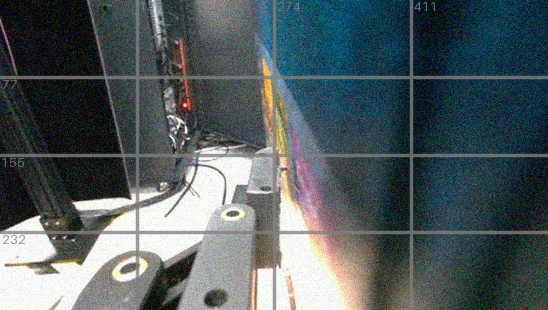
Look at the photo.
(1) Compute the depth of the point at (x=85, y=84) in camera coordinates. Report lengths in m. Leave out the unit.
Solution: 0.99
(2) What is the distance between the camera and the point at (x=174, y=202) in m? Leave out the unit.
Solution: 1.45
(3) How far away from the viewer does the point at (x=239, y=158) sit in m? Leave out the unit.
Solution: 1.85
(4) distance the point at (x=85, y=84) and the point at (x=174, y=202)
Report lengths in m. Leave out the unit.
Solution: 0.70
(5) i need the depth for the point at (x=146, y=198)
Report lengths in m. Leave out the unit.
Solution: 1.45
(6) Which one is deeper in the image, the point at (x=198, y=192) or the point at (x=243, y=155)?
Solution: point at (x=243, y=155)
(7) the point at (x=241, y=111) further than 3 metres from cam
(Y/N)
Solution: N
